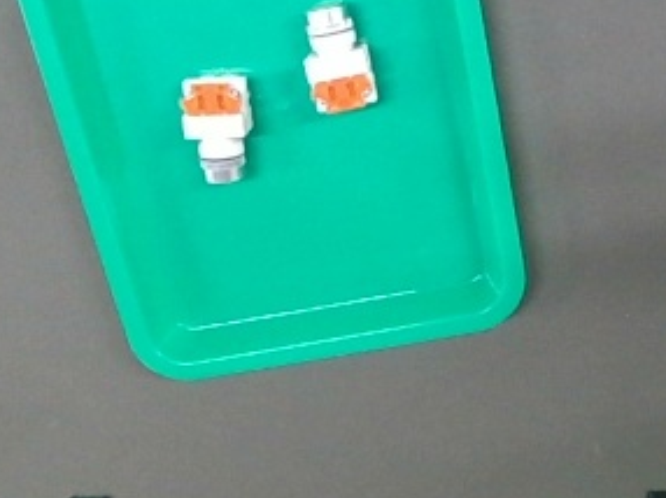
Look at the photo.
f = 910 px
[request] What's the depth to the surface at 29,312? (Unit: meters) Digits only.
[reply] 0.649
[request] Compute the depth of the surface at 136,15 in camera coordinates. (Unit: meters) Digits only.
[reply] 0.568
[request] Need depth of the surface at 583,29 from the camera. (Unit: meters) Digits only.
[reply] 0.540
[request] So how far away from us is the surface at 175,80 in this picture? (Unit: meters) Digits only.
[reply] 0.581
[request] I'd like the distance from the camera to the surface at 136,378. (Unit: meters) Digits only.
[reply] 0.658
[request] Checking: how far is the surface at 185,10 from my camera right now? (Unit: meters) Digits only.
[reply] 0.564
